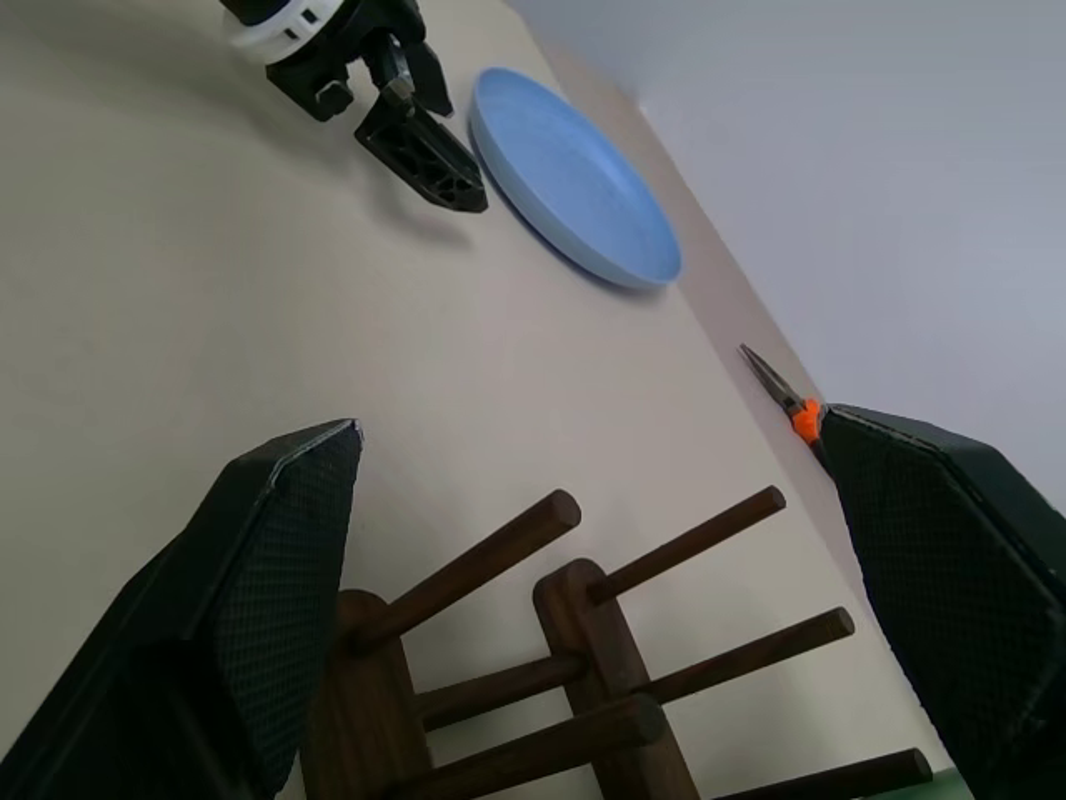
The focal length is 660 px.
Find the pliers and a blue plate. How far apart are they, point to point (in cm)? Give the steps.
Pliers: pixel (805, 412), depth ≈ 53.8 cm
Blue plate: pixel (557, 167), depth ≈ 47.7 cm
Gap in the image plane ≈ 27.3 cm
Depth gap = 53.8 − 47.7 = 6.1 cm
Total distance = √(gap in the image plane² + depth gap²) = √(27.3² + 6.1²) = 28.0 cm
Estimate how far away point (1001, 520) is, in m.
0.063
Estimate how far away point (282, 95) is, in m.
0.308
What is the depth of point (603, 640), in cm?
22.7
